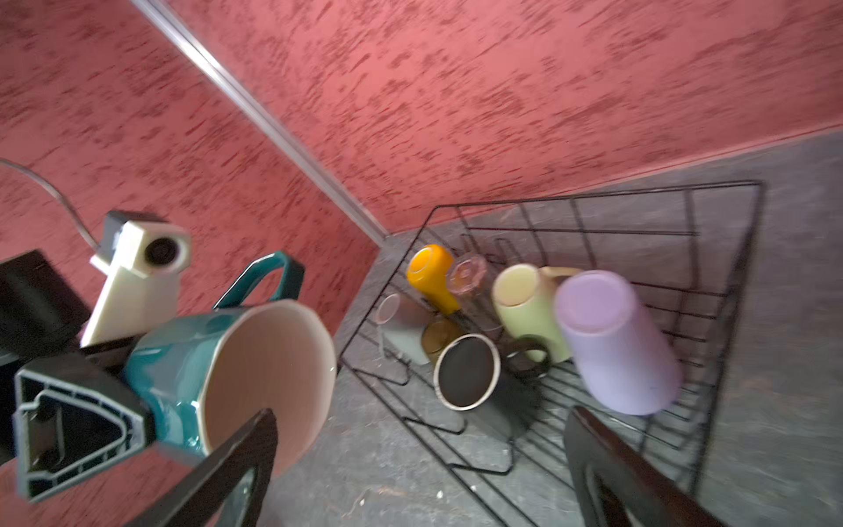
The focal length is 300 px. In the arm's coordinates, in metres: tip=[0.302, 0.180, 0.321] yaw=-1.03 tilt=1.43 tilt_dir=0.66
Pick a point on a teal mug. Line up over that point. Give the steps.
Teal mug: pixel (182, 365)
Going straight down, the gripper lands: below the image
Gap right in the image ≈ -0.098 m
Gap up in the image ≈ 0.035 m
Image right, in the arm's axes = (cos(yaw), sin(yaw)) = (cos(-1.03), sin(-1.03)) = (0.515, -0.857)
Image up, in the arm's axes = (-sin(yaw), cos(yaw)) = (0.857, 0.515)
Move = gap right × image right + gap up × image up = -0.098 × (0.515, -0.857) + 0.035 × (0.857, 0.515) = (-0.020, 0.102) m
New position = tip + move = (0.302, 0.180) + (-0.020, 0.102) = (0.282, 0.282) m
Distance to move = √((-0.020)² + 0.102²) = 0.104 m
Already lined up (within 0.02 m)? 0.104 ≥ 0.02, so no
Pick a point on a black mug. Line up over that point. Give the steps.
Black mug: pixel (468, 371)
Going straight down, the gripper lands: below the image
Gap right in the image ≈ -0.073 m
Gap up in the image ≈ 0.141 m
Image right, in the arm's axes = (cos(yaw), sin(yaw)) = (cos(-1.03), sin(-1.03)) = (0.515, -0.857)
Image up, in the arm's axes = (-sin(yaw), cos(yaw)) = (0.857, 0.515)
Move = gap right × image right + gap up × image up = -0.073 × (0.515, -0.857) + 0.141 × (0.857, 0.515) = (0.083, 0.135) m
New position = tip + move = (0.302, 0.180) + (0.083, 0.135) = (0.385, 0.315) m
Distance to move = √(0.083² + 0.135²) = 0.158 m
Already lined up (within 0.02 m)? 0.158 ≥ 0.02, so no
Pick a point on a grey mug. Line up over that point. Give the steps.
Grey mug: pixel (396, 328)
Going straight down, the gripper lands: below the image
Gap right in the image ≈ -0.182 m
Gap up in the image ≈ 0.252 m
Image right, in the arm's axes = (cos(yaw), sin(yaw)) = (cos(-1.03), sin(-1.03)) = (0.515, -0.857)
Image up, in the arm's axes = (-sin(yaw), cos(yaw)) = (0.857, 0.515)
Move = gap right × image right + gap up × image up = -0.182 × (0.515, -0.857) + 0.252 × (0.857, 0.515) = (0.122, 0.286) m
New position = tip + move = (0.302, 0.180) + (0.122, 0.286) = (0.424, 0.466) m
Distance to move = √(0.122² + 0.286²) = 0.311 m
Already lined up (within 0.02 m)? 0.311 ≥ 0.02, so no
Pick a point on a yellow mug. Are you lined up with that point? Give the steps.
Yellow mug: pixel (430, 273)
Going straight down, the gripper lands: below the image
Gap right in the image ≈ -0.113 m
Gap up in the image ≈ 0.317 m
Image right, in the arm's axes = (cos(yaw), sin(yaw)) = (cos(-1.03), sin(-1.03)) = (0.515, -0.857)
Image up, in the arm's axes = (-sin(yaw), cos(yaw)) = (0.857, 0.515)
Move = gap right × image right + gap up × image up = -0.113 × (0.515, -0.857) + 0.317 × (0.857, 0.515) = (0.213, 0.260) m
New position = tip + move = (0.302, 0.180) + (0.213, 0.260) = (0.515, 0.440) m
Distance to move = √(0.213² + 0.260²) = 0.336 m
Lined up (within 0.02 m)? 0.336 ≥ 0.02, so no
